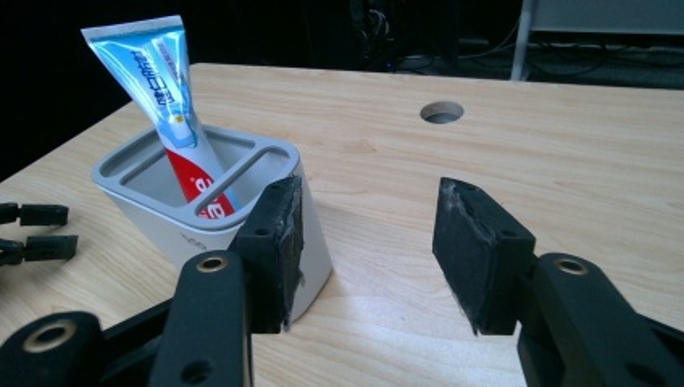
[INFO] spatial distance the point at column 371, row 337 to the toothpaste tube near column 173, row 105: 19.8 centimeters
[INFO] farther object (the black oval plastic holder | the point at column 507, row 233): no black oval plastic holder in this image
